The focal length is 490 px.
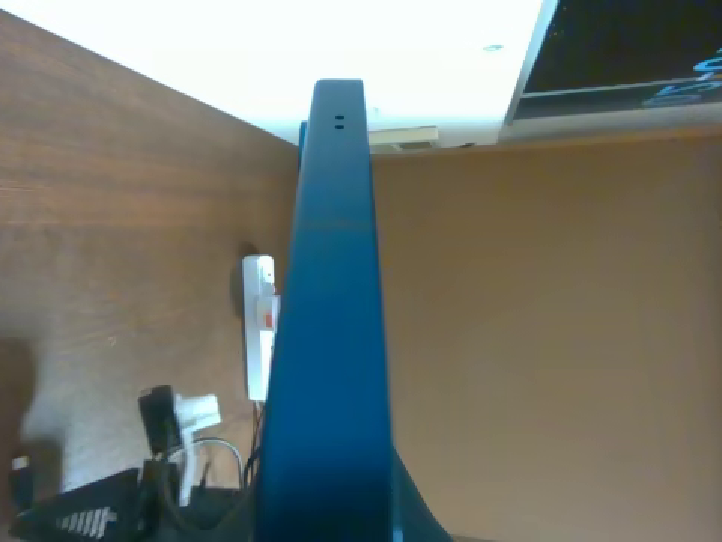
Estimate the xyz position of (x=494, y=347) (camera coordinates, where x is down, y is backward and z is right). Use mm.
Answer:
(156, -1009, 272)

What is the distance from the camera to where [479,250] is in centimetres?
101.0

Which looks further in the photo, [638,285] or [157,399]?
[638,285]

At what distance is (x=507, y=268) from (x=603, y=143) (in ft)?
0.981

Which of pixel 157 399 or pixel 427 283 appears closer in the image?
pixel 157 399

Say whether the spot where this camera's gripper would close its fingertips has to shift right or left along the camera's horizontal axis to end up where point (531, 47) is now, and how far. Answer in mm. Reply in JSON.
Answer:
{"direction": "right", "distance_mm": 175}

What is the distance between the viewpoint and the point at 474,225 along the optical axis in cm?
101.1

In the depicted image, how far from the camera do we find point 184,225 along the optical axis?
538 millimetres

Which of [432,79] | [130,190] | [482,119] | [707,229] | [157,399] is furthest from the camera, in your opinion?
[707,229]

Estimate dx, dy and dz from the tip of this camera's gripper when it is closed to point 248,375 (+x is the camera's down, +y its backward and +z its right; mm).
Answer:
(114, -590, -155)

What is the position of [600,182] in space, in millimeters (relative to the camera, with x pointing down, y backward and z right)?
(-170, -954, 463)

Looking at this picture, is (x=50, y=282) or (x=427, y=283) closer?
(x=50, y=282)

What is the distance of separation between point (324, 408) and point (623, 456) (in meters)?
1.089

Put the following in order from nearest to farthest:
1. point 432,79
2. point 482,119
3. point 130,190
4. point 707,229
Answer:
point 130,190 → point 432,79 → point 482,119 → point 707,229

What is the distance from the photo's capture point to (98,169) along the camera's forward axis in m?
0.412

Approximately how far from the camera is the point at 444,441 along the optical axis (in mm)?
1044

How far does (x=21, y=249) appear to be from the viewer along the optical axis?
33.8cm

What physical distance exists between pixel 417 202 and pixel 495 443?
1.729 ft

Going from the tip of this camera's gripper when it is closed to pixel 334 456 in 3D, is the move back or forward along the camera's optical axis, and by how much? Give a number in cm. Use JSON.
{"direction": "back", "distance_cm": 3.2}

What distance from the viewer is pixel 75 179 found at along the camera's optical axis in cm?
38.8

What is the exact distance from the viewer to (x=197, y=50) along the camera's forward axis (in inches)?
16.54

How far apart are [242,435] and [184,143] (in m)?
0.393

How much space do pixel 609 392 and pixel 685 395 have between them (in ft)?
0.427

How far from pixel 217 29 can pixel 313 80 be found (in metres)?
0.160

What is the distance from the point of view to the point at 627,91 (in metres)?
0.848

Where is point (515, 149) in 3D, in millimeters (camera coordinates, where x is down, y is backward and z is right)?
(-243, -989, 308)

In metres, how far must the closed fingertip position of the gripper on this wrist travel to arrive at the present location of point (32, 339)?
0.344
